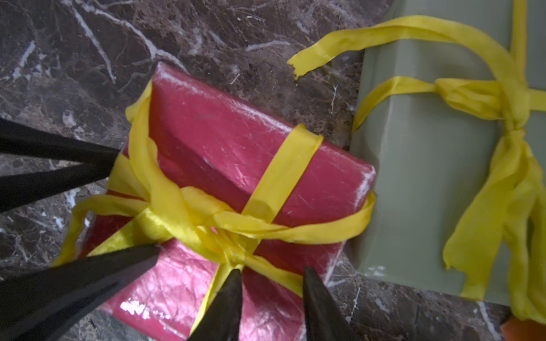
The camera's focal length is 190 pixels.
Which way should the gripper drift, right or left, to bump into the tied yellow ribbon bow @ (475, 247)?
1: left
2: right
2

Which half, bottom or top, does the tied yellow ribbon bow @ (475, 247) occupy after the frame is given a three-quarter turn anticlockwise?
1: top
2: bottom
2

